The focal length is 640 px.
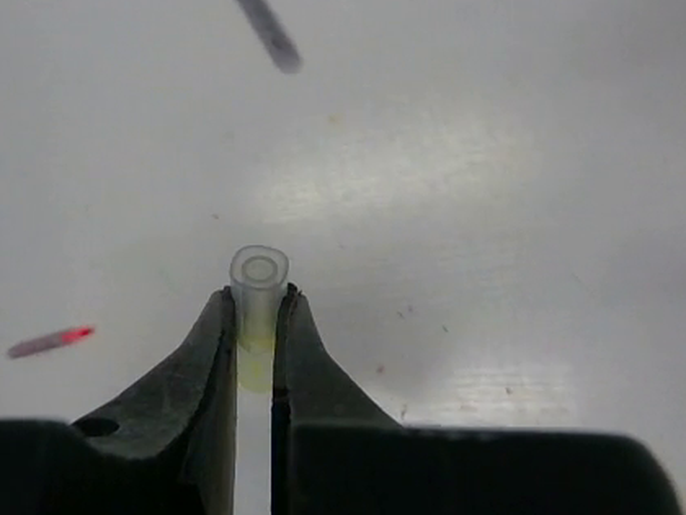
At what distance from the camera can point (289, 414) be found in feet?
0.266

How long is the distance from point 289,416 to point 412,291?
0.295 m

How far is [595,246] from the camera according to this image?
0.326m

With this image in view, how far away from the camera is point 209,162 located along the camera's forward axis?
0.425m

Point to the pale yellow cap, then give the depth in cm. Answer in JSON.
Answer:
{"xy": [257, 273], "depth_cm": 13.5}

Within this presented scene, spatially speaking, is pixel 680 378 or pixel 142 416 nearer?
pixel 142 416

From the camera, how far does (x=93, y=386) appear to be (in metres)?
0.504

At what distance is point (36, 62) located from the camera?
0.490 metres

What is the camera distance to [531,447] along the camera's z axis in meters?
0.035

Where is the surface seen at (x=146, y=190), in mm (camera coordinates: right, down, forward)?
(-143, -49, 454)

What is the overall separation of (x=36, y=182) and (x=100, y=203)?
0.076 meters

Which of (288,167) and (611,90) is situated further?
(288,167)

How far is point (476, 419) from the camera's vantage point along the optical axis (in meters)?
0.365

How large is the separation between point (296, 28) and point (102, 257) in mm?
233

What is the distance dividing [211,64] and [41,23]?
0.178 metres

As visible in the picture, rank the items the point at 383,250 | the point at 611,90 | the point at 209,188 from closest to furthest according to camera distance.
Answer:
the point at 611,90 < the point at 383,250 < the point at 209,188

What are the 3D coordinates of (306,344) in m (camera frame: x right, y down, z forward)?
(-0.006, 0.015, 0.110)

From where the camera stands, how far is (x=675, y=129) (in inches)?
11.98
